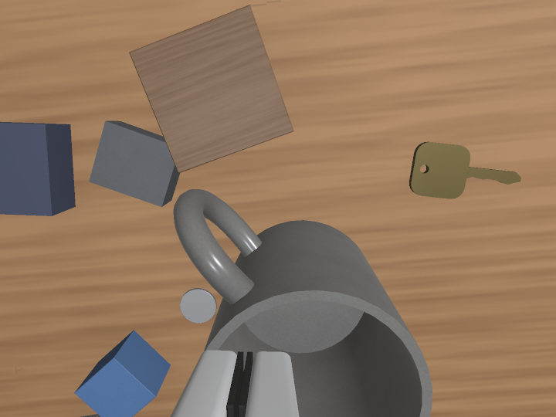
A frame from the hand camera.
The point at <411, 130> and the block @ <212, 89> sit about 9.5 cm from each other.
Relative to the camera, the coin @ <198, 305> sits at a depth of 21.0 cm.
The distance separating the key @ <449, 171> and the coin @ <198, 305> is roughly 13.5 cm.
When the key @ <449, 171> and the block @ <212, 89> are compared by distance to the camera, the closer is the block.
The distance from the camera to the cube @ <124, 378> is 19.1 cm.
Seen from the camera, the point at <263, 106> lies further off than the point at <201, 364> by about 4.5 cm.
